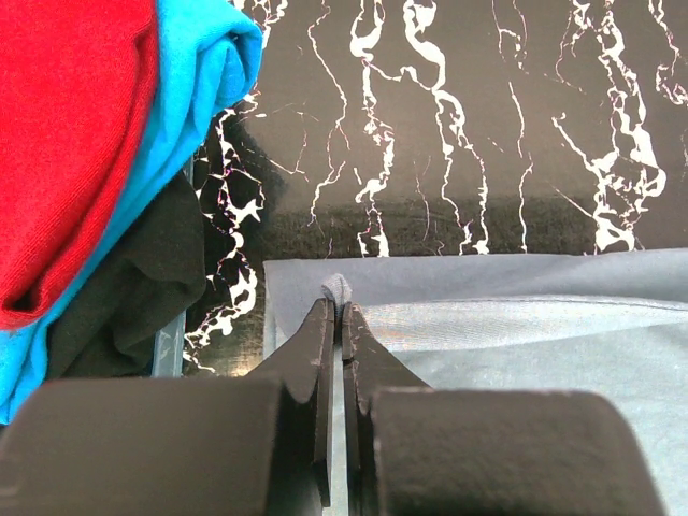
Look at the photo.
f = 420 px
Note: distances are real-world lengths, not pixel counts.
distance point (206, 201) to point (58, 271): 149 millimeters
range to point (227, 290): 258 millimeters
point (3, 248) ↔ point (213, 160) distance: 163 millimeters
